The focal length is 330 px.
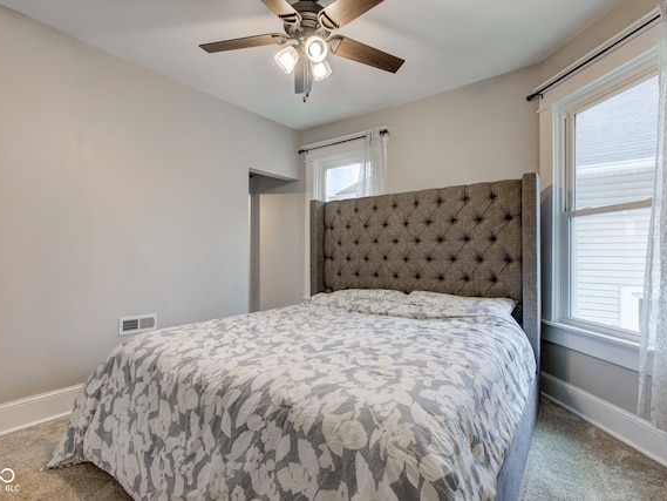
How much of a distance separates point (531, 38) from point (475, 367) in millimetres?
2186

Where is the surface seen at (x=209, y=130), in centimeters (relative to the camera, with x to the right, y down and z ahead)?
(-110, -106, 298)

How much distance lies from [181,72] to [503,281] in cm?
287

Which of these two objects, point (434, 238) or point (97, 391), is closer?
point (97, 391)

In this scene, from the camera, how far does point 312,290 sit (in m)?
3.09

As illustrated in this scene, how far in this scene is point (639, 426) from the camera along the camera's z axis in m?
1.67

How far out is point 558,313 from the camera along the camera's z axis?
226 centimetres

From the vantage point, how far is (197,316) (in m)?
2.88

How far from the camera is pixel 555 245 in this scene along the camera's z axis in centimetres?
225

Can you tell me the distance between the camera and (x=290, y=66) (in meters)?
1.83

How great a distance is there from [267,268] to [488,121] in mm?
2757

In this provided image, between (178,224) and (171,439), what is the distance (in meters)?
1.95

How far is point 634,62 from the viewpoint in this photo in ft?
5.82

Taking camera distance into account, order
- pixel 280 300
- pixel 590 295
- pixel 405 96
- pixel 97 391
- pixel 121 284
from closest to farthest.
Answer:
pixel 97 391
pixel 590 295
pixel 121 284
pixel 405 96
pixel 280 300

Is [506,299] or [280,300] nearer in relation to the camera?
[506,299]

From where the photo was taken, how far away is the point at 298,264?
3.74 meters

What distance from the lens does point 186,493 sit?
1.07 metres

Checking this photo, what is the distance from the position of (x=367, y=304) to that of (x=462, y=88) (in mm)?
1953

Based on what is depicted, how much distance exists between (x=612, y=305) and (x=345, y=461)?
2032 mm

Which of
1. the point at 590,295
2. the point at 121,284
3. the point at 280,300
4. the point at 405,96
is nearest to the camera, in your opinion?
the point at 590,295

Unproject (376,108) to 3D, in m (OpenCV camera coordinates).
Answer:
(0.42, -1.36, 3.17)

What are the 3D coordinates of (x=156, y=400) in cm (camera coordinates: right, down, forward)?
(-66, 56, 125)

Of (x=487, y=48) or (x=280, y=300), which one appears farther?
(x=280, y=300)
